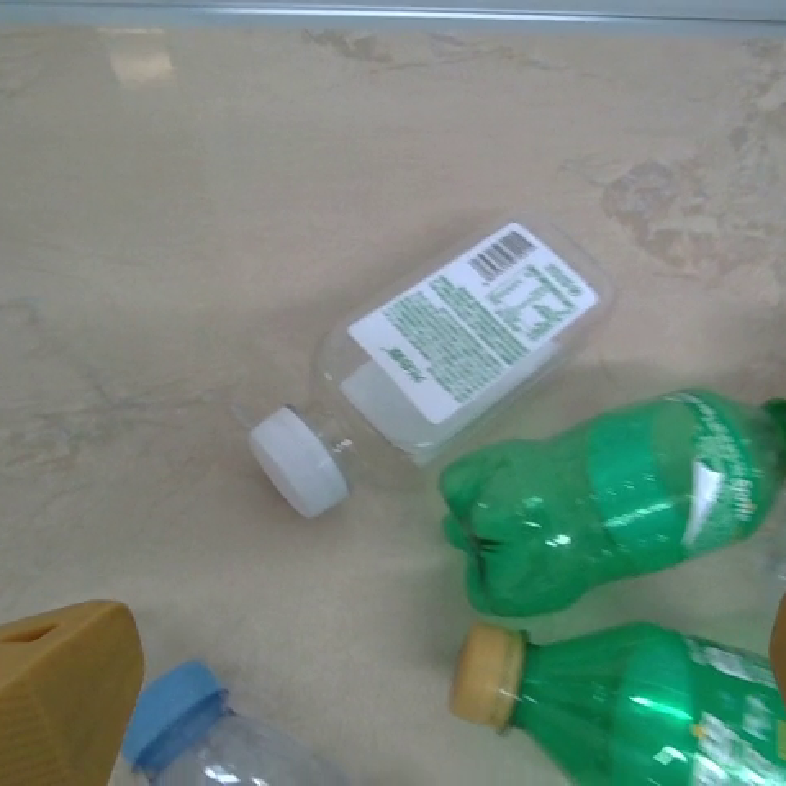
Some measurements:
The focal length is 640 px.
<question>Poking the green bottle at x=659, y=482 so it drifts toward the blue cap at x=179, y=708: left or right side, as the camera sees it?
1: left
2: right</question>
<answer>2</answer>
<question>Suppose I rotate this shot 90° counterclockwise to make it portrait. Will the blue cap at x=179, y=708 sit lower or higher in the frame than the green bottle at x=659, y=482?
1: lower
2: higher</question>
<answer>1</answer>
<question>Reading the picture as a north-up map, is the blue cap at x=179, y=708 further south than the green bottle at x=659, y=482?
1: yes
2: no</question>
<answer>1</answer>
